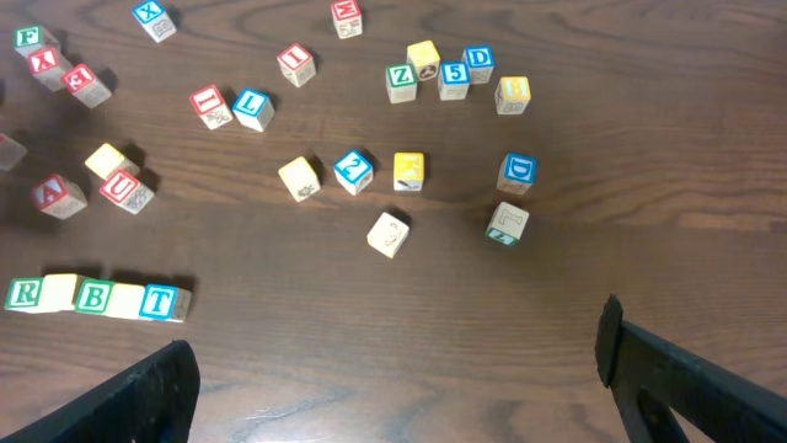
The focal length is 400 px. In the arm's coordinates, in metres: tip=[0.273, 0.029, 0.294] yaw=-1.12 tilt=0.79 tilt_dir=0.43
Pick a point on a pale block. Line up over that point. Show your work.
Pale block: pixel (389, 231)
Where the gripper would land: (385, 370)
Error right in the picture ≈ 0.002 m
Error up in the picture ≈ 0.127 m
Picture right, in the arm's axes = (cos(yaw), sin(yaw)) = (cos(-1.12), sin(-1.12)) = (0.436, -0.900)
Picture up, in the arm's axes = (-sin(yaw), cos(yaw)) = (0.900, 0.436)
Move = error right × picture right + error up × picture up = 0.002 × (0.436, -0.900) + 0.127 × (0.900, 0.436) = (0.115, 0.054) m
Target = tip + move = (0.273, 0.029) + (0.115, 0.054) = (0.388, 0.083) m
Distance to move = √(0.115² + 0.054²) = 0.127 m
Already lined up (within 0.02 m)? 0.127 ≥ 0.02, so no
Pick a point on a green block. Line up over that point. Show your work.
Green block: pixel (96, 288)
Where the gripper would land: (385, 370)
Error right in the picture ≈ -0.270 m
Error up in the picture ≈ 0.069 m
Picture right, in the arm's axes = (cos(yaw), sin(yaw)) = (cos(-1.12), sin(-1.12)) = (0.436, -0.900)
Picture up, in the arm's axes = (-sin(yaw), cos(yaw)) = (0.900, 0.436)
Move = error right × picture right + error up × picture up = -0.270 × (0.436, -0.900) + 0.069 × (0.900, 0.436) = (-0.056, 0.273) m
Target = tip + move = (0.273, 0.029) + (-0.056, 0.273) = (0.217, 0.302) m
Distance to move = √((-0.056)² + 0.273²) = 0.279 m
Already lined up (within 0.02 m)? 0.279 ≥ 0.02, so no
